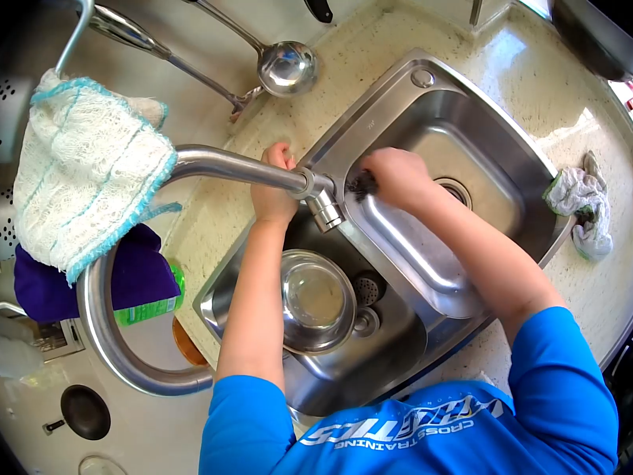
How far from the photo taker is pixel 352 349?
0.51 m

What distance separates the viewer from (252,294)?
28.6 centimetres

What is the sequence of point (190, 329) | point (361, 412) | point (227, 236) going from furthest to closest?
point (190, 329)
point (227, 236)
point (361, 412)

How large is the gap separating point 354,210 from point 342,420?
0.35m

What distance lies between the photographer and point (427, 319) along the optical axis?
332mm

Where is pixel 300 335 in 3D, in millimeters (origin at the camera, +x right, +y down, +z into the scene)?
(-37, 222, 523)

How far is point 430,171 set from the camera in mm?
437

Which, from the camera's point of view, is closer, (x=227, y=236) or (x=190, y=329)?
(x=227, y=236)

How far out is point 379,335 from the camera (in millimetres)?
497

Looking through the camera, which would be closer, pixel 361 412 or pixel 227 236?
pixel 361 412

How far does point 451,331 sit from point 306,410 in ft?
1.01

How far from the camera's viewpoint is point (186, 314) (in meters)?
0.50

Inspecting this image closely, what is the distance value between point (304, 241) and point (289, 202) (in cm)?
21.6

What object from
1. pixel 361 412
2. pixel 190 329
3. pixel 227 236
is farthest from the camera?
pixel 190 329

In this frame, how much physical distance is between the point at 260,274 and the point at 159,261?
0.439 feet

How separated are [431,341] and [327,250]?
1.004ft

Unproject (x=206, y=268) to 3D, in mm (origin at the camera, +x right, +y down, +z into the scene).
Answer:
(-228, 63, 464)

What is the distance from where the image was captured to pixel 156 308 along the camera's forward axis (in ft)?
1.36

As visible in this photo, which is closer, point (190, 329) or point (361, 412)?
point (361, 412)

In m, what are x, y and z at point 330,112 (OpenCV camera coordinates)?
(0.022, -0.202, 0.357)

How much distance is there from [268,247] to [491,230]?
280 millimetres

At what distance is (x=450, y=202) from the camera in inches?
9.81

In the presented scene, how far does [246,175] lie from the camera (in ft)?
0.64
